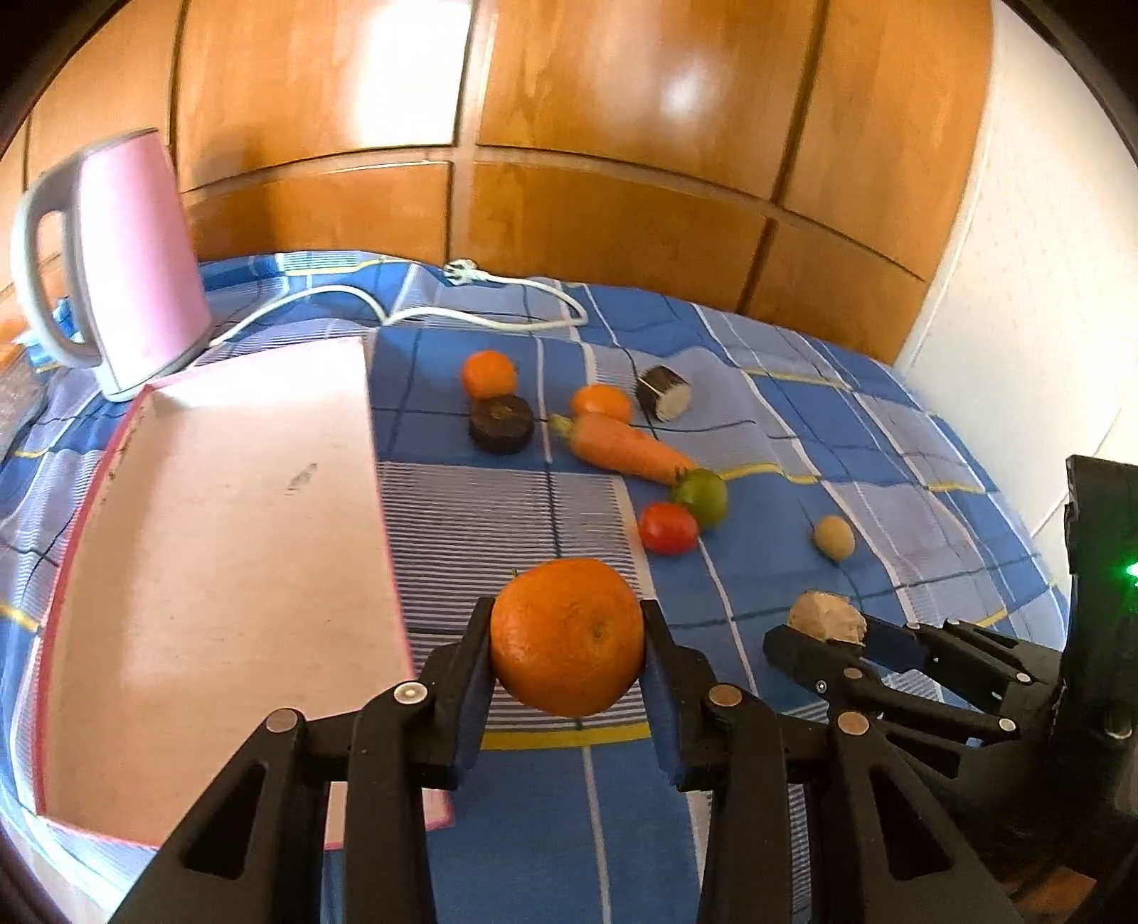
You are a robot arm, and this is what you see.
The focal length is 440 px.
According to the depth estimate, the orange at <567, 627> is 9.5 cm from the camera.
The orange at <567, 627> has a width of 3.6 cm.
